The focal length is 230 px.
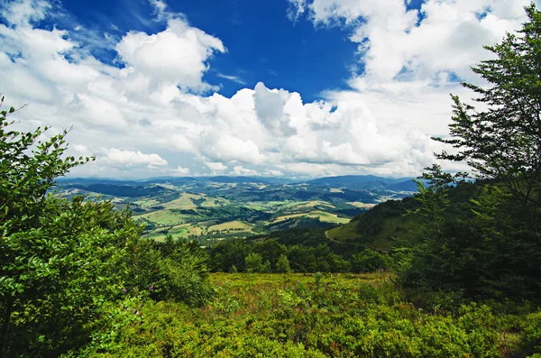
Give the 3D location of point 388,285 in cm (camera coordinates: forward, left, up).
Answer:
(1595, -821, -743)

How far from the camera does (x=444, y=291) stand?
1192cm

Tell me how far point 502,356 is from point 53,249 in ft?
40.2

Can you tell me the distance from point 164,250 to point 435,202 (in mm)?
41927

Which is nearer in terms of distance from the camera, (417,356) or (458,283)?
(417,356)

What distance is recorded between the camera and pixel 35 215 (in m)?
5.97

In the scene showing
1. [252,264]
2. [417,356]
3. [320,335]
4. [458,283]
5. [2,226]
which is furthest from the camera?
[252,264]

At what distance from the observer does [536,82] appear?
11086mm

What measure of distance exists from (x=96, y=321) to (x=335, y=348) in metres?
8.27

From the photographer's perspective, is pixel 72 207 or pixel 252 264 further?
pixel 252 264

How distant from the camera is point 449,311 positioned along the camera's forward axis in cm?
984

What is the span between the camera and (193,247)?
5478 cm

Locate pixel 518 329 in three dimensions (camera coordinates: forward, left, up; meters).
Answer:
(8.30, -8.99, -5.47)

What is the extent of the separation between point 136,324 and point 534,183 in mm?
21248

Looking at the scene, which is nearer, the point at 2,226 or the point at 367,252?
the point at 2,226

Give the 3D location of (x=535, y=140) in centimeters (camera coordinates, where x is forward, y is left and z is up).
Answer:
(1234, -1430, 209)

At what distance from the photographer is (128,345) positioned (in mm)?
8617

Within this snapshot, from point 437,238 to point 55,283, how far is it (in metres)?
18.2

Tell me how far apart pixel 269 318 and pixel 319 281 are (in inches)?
455

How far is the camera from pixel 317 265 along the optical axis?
73500 mm

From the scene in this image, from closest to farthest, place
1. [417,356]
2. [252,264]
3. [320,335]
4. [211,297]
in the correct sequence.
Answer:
[417,356], [320,335], [211,297], [252,264]

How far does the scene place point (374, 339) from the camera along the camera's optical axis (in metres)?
7.68

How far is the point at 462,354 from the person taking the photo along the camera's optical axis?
6.42 meters
